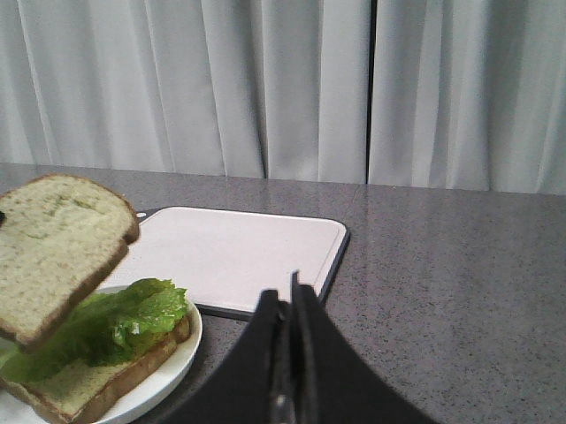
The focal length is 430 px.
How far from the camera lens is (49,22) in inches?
33.49

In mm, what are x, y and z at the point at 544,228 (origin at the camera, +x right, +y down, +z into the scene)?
(351, 35, 585)

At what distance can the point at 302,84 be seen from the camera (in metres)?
0.765

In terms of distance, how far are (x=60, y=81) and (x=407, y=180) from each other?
0.720 metres

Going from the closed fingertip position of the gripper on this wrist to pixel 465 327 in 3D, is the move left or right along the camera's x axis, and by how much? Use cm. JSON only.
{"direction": "right", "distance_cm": 16.7}

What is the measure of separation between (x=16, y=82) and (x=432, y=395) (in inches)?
39.04

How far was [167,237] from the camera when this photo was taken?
0.599 metres

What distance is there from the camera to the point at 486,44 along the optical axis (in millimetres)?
639

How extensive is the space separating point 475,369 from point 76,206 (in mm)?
350

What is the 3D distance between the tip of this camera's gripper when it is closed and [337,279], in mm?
380

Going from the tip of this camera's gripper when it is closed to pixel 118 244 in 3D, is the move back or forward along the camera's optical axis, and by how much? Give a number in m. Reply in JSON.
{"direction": "forward", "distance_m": 0.224}

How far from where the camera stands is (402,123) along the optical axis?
28.82 inches

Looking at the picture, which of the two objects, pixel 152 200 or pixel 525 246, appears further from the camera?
pixel 152 200

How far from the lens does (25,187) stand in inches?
14.43

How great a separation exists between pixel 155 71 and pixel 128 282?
0.478m

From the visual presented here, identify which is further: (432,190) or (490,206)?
(432,190)

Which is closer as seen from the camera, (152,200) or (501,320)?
(501,320)

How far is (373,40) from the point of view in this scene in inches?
27.68

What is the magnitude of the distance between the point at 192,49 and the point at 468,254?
1.890ft

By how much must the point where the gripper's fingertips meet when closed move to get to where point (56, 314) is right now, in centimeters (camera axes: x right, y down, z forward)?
(-15.3, 4.4, 17.7)

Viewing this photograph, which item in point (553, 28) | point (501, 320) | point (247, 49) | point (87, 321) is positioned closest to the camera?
point (87, 321)

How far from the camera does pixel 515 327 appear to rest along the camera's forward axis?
0.400m

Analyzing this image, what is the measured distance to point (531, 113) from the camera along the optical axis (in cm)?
66.9

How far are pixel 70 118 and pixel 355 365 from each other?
3.272 feet

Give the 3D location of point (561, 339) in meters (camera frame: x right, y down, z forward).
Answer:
(0.244, 0.120, 0.382)

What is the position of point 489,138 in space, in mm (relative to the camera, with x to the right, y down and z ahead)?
(334, -102, 702)

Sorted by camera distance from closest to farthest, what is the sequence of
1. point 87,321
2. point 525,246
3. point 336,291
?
point 87,321, point 336,291, point 525,246
